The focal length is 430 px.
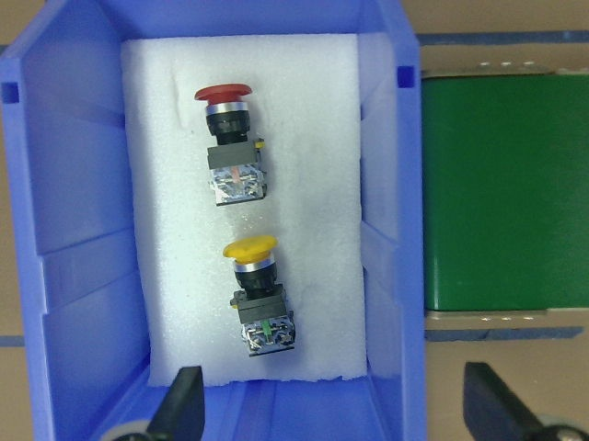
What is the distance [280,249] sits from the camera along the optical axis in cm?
31.6

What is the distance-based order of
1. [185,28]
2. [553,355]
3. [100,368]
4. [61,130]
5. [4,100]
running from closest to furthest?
[4,100], [61,130], [100,368], [185,28], [553,355]

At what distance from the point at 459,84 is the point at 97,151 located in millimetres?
236

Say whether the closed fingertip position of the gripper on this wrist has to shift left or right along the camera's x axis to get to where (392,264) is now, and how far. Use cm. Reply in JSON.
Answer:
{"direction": "right", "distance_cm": 3.6}

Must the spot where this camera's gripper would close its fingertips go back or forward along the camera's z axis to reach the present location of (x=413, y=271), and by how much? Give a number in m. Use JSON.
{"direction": "forward", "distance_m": 0.050}

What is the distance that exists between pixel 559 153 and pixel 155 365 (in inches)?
12.39

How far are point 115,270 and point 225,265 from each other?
0.075m

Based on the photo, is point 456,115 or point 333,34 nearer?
point 456,115

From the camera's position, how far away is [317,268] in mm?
316

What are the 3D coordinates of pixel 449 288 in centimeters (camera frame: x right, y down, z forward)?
(10.0, 4.4, 28.1)

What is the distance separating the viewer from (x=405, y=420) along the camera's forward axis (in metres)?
0.215

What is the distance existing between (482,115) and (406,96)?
0.095 meters

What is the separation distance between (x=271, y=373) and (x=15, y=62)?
25.4cm

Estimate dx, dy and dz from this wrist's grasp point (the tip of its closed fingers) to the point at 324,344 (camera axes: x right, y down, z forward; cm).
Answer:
(0.8, 3.4, 16.0)

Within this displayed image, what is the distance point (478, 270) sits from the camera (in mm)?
280

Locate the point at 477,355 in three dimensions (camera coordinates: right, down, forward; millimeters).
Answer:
(150, 111, 354)

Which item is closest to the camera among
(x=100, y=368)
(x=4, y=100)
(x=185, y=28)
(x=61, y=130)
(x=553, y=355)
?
(x=4, y=100)

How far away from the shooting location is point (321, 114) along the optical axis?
0.312 metres

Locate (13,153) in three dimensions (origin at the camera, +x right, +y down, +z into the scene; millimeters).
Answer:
(-141, -34, 211)

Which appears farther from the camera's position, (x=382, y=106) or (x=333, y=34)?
(x=333, y=34)

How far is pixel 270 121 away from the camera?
1.024 feet

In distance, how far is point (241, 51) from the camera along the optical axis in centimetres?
31.0

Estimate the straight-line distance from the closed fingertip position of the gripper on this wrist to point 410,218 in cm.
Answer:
8.8

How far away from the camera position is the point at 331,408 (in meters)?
0.299

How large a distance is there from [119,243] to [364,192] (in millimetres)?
176

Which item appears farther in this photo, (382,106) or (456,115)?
(456,115)

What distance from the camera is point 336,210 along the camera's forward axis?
0.314 metres
